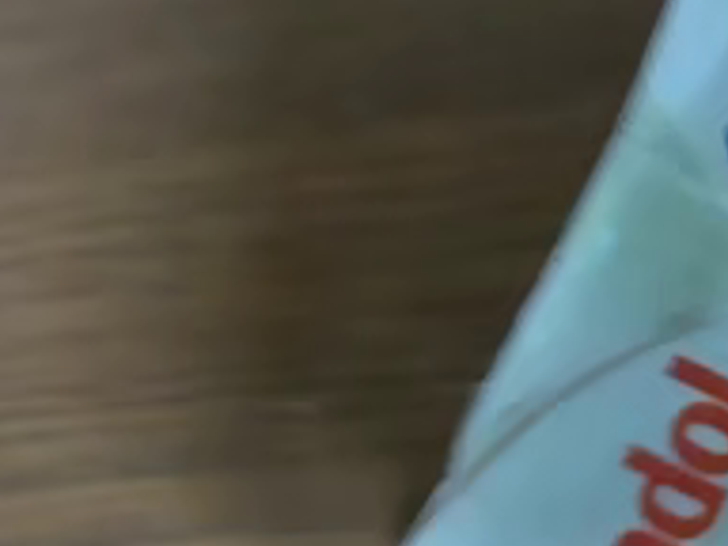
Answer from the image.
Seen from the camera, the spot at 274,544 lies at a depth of 7.0 inches.
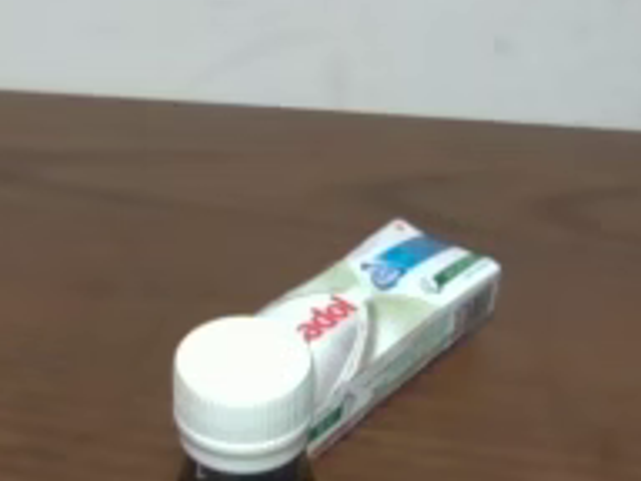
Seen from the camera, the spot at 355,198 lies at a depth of 20.9 inches.
